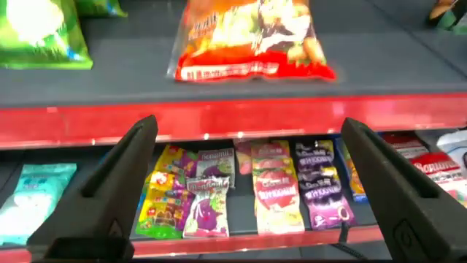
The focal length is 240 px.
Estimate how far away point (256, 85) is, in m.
0.255
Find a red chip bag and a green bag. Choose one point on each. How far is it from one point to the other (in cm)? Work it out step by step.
Red chip bag: pixel (252, 36), depth ≈ 24.6 cm
Green bag: pixel (40, 33), depth ≈ 26.4 cm
Gap in the image plane ≈ 23.2 cm
Depth gap = 26.4 - 24.6 = 1.8 cm
Total distance = sqrt(gap in the image plane^2 + depth gap^2) = sqrt(23.2^2 + 1.8^2) = 23.3 cm
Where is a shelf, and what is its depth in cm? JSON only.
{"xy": [66, 117], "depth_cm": 24.2}
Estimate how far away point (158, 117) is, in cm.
24.3
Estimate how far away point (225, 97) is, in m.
0.246
